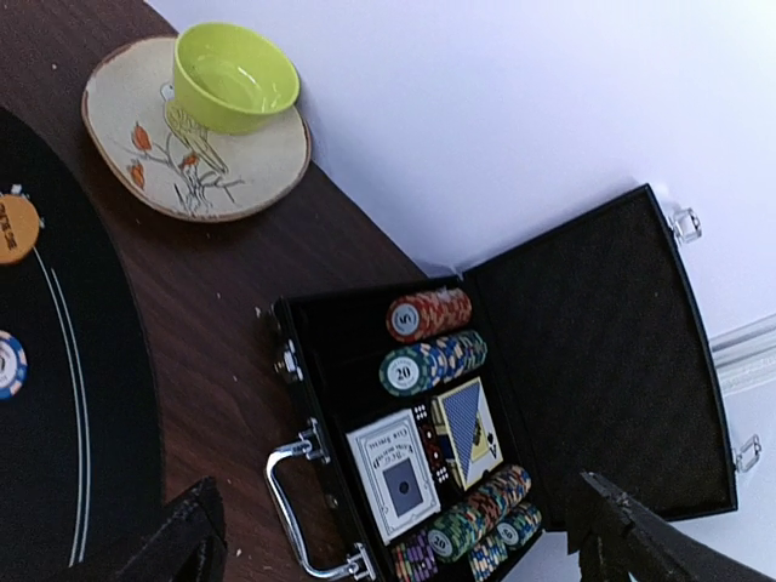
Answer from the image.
**Question:** How far would the fingers have to move in a straight line to touch the black case at pixel [599, 378]? Reply in plain English.
**Answer:** The black case at pixel [599, 378] is located 31 cm from the end effector's fingertips.

**Question:** How far would the fingers have to move in a straight line to touch the blue lattice-backed card deck at pixel [462, 412]? Reply in plain English.
**Answer:** The blue lattice-backed card deck at pixel [462, 412] is located 27 cm from the end effector's fingertips.

**Question:** How far would the fingers have to move in a straight line to touch the leaf-patterned plate at pixel [198, 175]? Reply in plain English.
**Answer:** The leaf-patterned plate at pixel [198, 175] is located 28 cm from the end effector's fingertips.

